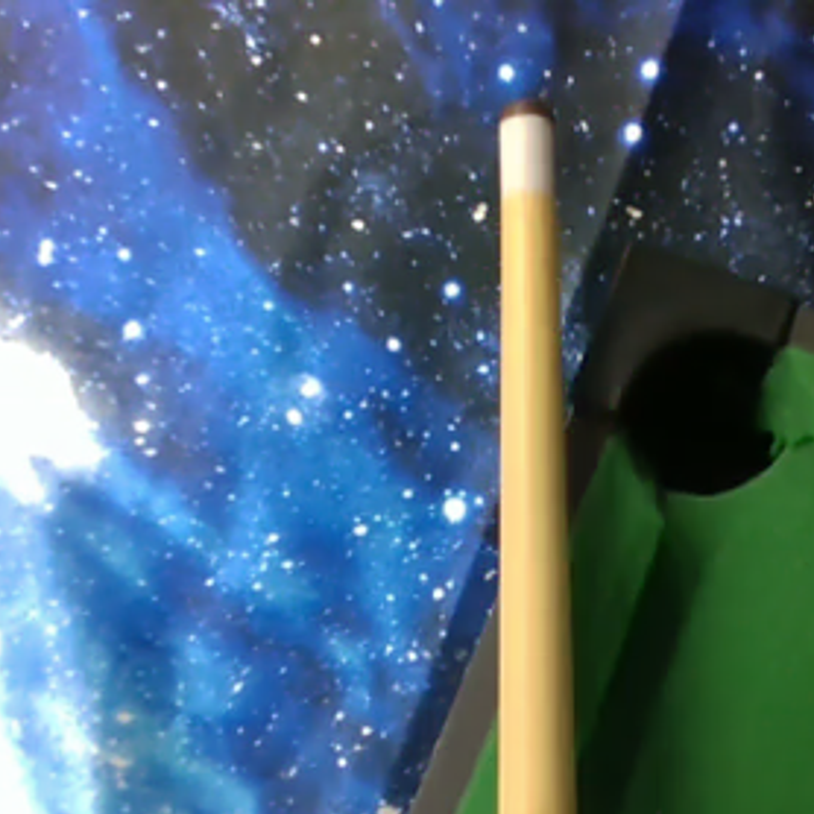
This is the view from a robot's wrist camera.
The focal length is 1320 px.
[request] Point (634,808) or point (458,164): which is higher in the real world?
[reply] Point (634,808).
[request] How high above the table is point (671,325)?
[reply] About 7.1 centimeters.
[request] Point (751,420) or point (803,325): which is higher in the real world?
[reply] Point (803,325).
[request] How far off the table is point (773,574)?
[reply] About 5.1 centimeters.
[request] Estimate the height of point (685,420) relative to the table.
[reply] About 5.0 centimeters.
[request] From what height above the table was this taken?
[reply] About 33.5 centimeters.
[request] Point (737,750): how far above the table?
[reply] About 5.1 centimeters.
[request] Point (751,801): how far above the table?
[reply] About 5.1 centimeters.
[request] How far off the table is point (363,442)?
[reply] About 0.0 centimeters.
